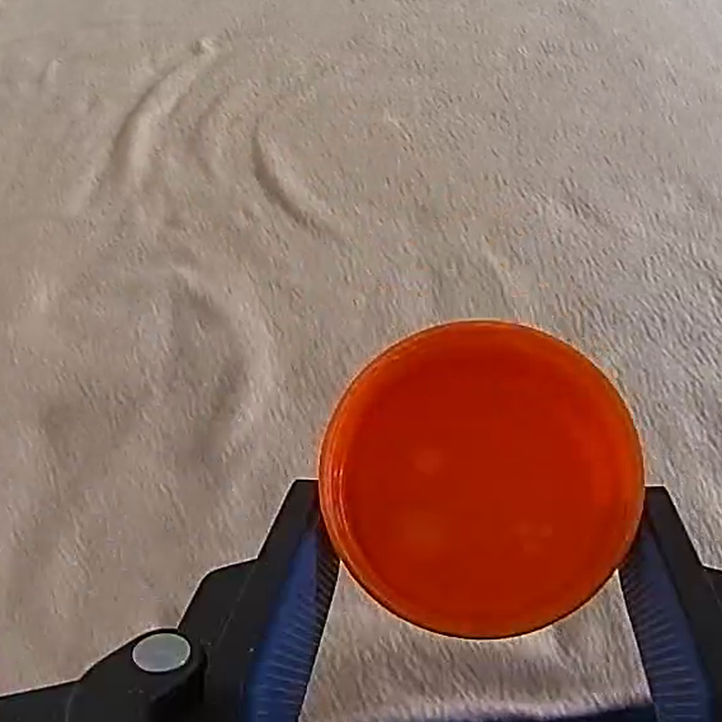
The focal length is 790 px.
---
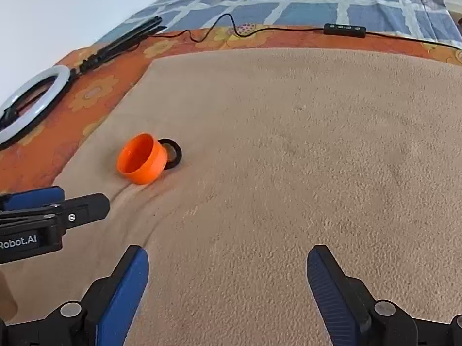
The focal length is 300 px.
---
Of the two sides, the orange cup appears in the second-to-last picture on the right.
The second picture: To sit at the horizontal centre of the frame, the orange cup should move right.
